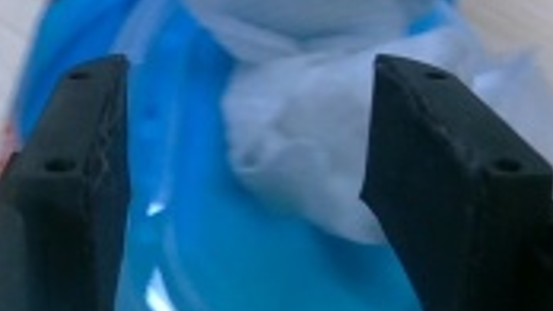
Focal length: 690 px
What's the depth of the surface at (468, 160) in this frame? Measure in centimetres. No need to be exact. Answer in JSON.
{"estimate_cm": 8}

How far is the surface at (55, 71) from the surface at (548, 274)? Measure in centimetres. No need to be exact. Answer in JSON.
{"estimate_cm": 11}

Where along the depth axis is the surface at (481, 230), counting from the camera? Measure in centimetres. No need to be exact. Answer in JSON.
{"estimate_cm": 7}

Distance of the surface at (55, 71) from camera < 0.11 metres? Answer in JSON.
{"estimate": false}

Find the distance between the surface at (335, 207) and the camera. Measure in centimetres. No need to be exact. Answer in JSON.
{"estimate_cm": 12}

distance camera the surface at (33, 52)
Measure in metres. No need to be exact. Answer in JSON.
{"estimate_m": 0.16}

